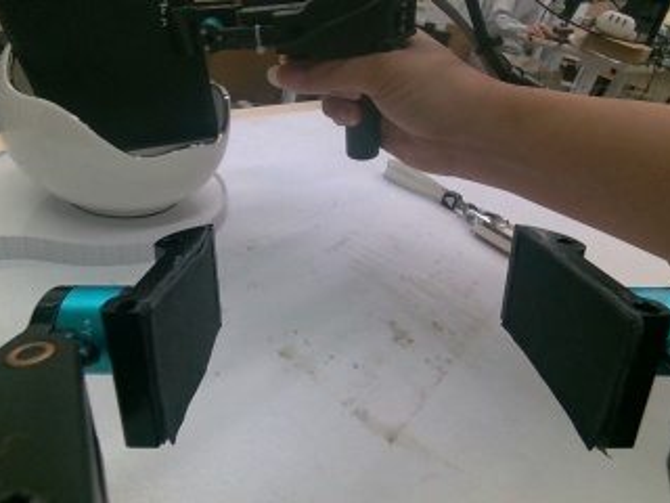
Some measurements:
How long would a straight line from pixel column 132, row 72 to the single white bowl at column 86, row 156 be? Around 0.06 m.
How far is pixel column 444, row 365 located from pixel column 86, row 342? Around 0.23 m.
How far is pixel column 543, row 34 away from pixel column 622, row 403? Around 2.97 m.
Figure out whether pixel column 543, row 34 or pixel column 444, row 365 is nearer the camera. Pixel column 444, row 365.
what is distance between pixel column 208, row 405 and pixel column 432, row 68 Around 0.21 m.
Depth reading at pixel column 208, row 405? Around 0.21 m.
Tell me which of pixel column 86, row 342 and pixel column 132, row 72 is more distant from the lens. Pixel column 132, row 72.
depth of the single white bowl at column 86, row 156 Around 0.24 m.
